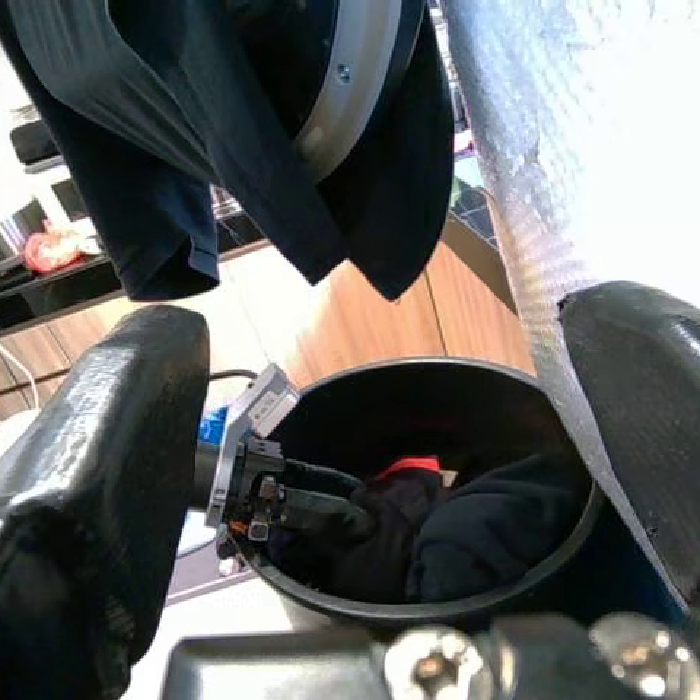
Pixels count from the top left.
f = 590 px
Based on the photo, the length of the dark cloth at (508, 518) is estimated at five inches.
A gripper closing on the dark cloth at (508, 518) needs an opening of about three inches.
